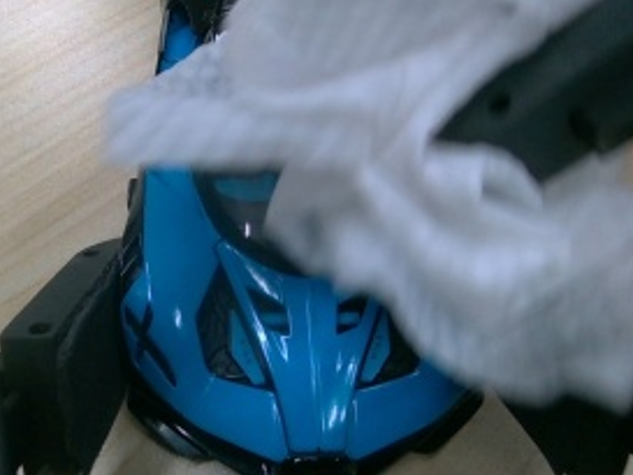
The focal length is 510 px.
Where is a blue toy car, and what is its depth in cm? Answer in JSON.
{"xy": [284, 385], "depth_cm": 7.5}
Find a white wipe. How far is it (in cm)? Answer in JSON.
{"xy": [515, 267], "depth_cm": 6.0}
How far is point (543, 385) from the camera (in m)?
0.066
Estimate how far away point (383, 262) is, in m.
0.064
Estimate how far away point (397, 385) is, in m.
0.076
